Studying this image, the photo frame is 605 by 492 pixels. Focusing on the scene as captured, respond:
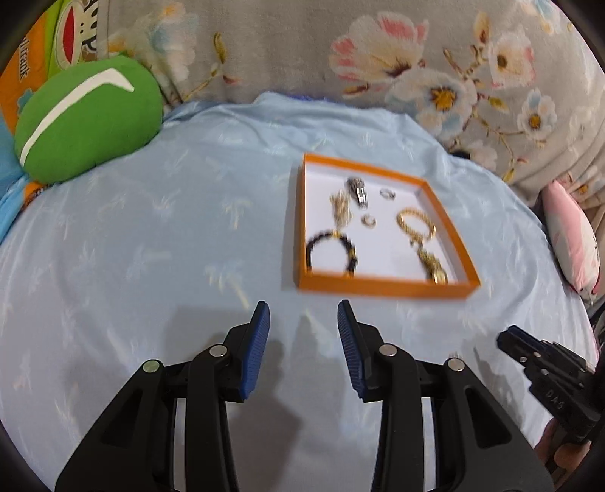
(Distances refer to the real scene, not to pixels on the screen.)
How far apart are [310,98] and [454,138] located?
373 millimetres

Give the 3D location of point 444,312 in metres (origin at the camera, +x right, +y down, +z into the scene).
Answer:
(0.153, 0.071, 0.209)

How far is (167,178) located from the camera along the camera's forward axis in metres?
0.27

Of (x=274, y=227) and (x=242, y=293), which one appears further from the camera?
(x=274, y=227)

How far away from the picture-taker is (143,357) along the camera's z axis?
13.1 cm

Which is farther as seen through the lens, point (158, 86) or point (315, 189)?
point (158, 86)

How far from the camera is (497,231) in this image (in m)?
0.35

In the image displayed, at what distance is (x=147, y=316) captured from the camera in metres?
0.15

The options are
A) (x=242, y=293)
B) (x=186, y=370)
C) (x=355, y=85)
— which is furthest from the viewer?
(x=355, y=85)

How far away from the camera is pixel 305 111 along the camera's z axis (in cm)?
38.6

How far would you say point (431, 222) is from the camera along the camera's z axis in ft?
0.98

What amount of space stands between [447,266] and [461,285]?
61 mm

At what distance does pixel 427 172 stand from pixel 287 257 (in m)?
0.33

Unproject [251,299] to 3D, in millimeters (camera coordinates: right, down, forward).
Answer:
(-43, 44, 188)

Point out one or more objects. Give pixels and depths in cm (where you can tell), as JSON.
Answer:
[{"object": "green cushion", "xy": [87, 117]}, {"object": "floral blanket", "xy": [378, 57], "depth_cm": 31.8}, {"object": "gold chain bangle", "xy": [416, 223]}, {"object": "orange-rimmed white tray", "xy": [382, 290], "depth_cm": 19.9}, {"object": "black bead bracelet", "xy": [333, 250]}, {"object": "pink cushion", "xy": [571, 242]}]

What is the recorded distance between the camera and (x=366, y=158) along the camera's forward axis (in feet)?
1.25

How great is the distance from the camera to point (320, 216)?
10.73 inches

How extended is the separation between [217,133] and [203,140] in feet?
0.12
